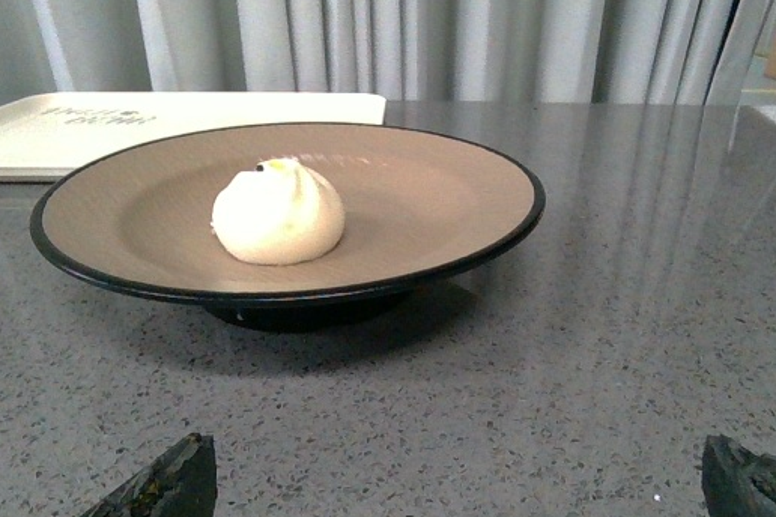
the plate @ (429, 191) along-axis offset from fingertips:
9 inches
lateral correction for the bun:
Left
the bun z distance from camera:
10 inches
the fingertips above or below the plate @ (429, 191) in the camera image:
Below
